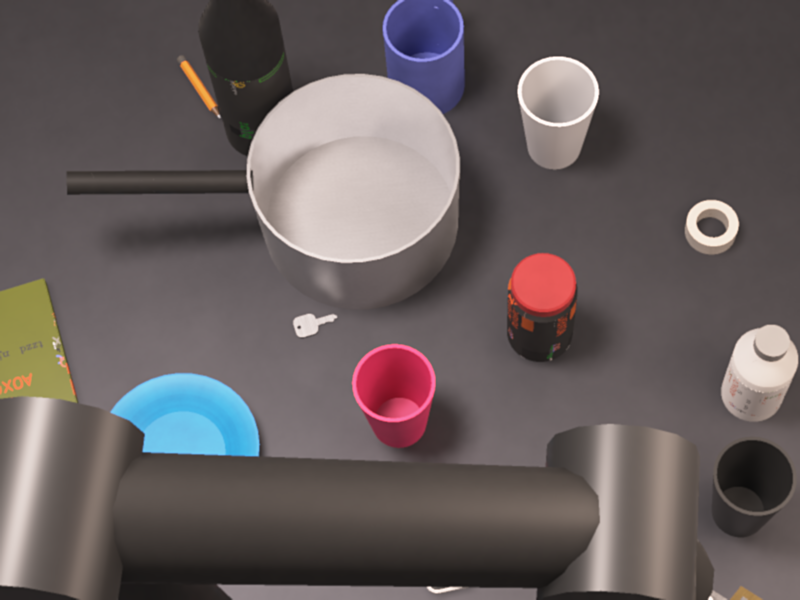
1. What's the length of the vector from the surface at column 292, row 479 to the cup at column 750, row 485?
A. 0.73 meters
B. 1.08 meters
A
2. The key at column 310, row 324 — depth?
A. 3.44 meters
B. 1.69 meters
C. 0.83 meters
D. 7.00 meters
B
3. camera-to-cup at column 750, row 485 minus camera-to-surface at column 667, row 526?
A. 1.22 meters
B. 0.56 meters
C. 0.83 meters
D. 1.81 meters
B
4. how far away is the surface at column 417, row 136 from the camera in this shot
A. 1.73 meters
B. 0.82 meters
A
